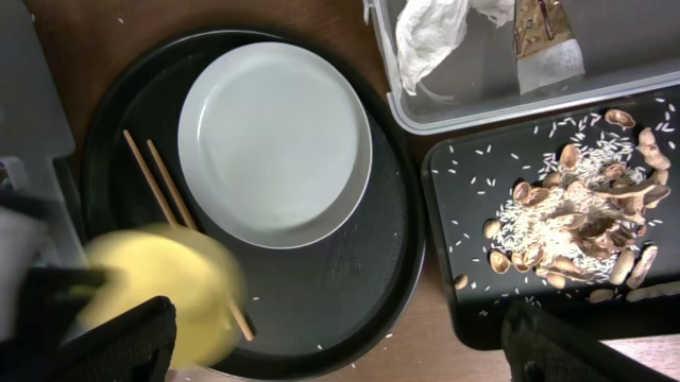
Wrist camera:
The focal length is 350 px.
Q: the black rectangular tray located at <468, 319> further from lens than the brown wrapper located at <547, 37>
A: Yep
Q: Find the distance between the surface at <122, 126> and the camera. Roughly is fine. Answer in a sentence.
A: The camera is 0.36 m from the surface at <122, 126>.
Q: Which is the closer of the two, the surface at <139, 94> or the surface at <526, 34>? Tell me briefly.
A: Going with the surface at <526, 34>.
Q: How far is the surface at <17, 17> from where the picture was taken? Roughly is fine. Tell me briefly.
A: 0.35 m.
